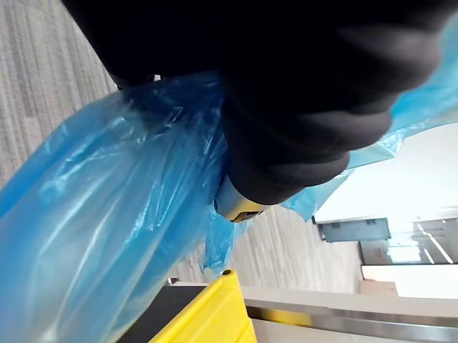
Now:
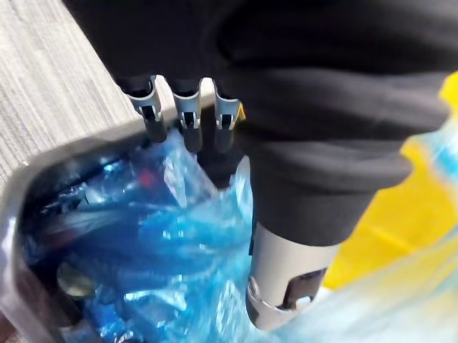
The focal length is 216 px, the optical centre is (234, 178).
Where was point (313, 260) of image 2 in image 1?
on the gripper
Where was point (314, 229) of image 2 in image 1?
on the gripper
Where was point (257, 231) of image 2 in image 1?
on the gripper
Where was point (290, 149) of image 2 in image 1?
moved
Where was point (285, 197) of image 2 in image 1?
on the gripper
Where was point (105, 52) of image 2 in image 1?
on the gripper
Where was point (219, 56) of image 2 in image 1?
on the gripper
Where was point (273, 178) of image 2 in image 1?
on the gripper
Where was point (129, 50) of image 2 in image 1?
on the gripper
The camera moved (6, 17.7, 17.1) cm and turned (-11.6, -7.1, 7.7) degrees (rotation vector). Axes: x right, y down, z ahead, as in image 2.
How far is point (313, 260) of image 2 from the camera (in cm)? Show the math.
Same point in image 1: it moves with the camera, so can't triangulate
Estimated depth ≈ 7.8 cm
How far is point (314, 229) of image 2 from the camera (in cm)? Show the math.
Same point in image 1: it moves with the camera, so can't triangulate
Estimated depth ≈ 6.9 cm
